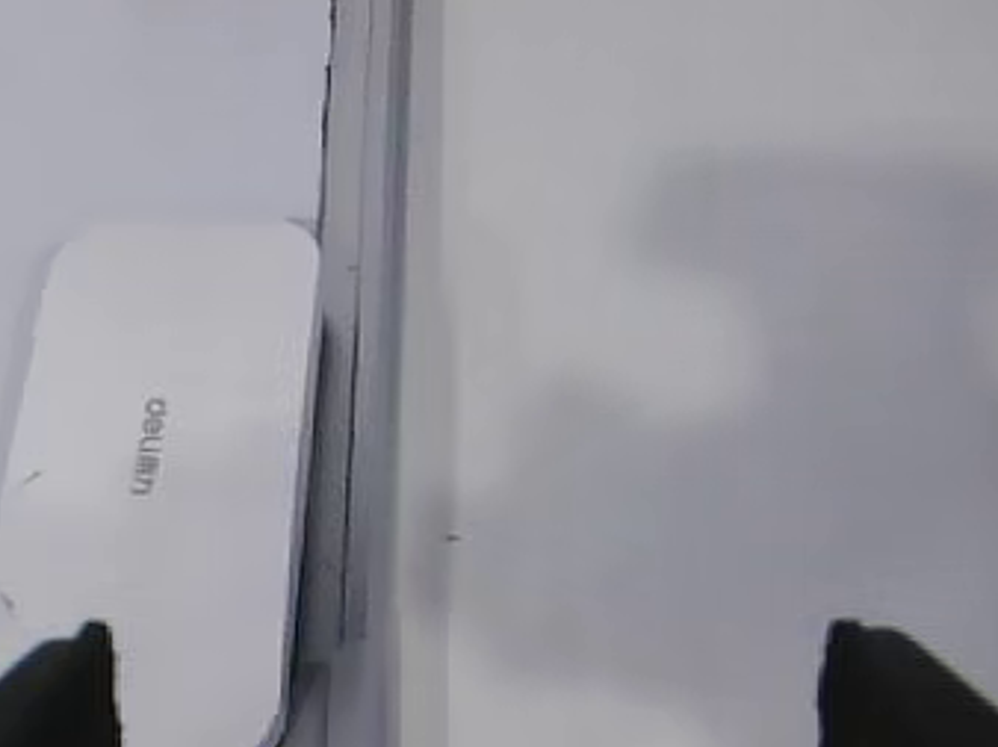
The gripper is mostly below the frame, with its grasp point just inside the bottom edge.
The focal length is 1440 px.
The forward offset of the white eraser from the gripper's fingertips along the gripper's axis is 18.5 cm.
In the left-right direction, the white eraser is displaced from the claw by 5.9 cm to the left.
